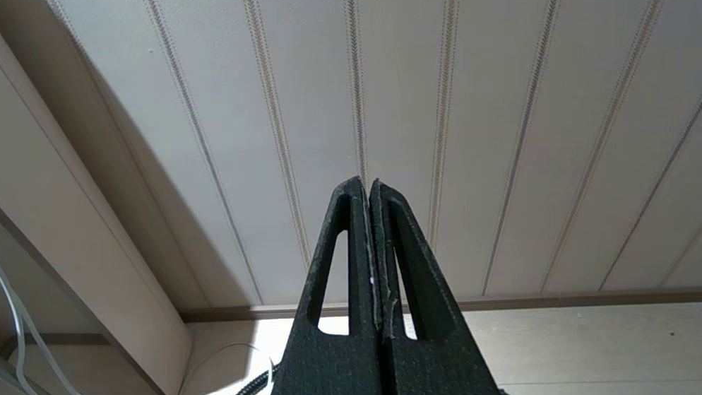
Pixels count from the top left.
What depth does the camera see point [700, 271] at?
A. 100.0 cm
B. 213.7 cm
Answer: A
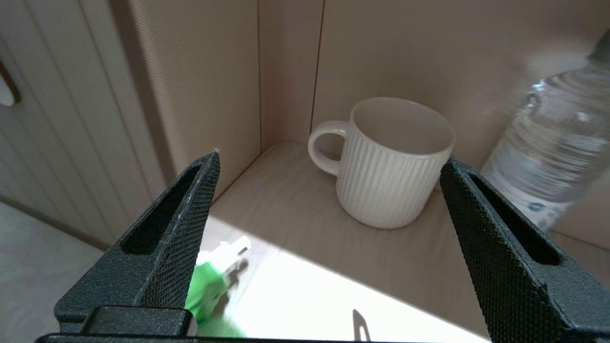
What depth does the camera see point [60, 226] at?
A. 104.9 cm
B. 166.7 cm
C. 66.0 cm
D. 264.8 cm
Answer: A
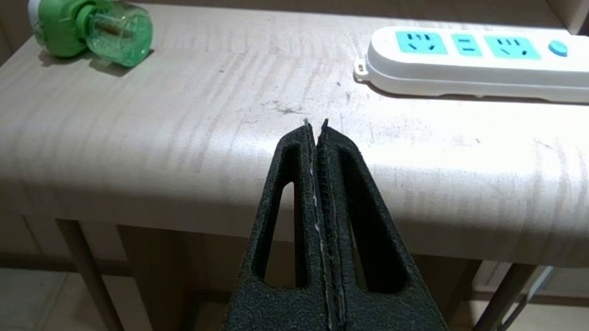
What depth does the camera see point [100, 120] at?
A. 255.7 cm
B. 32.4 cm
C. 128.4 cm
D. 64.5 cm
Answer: B
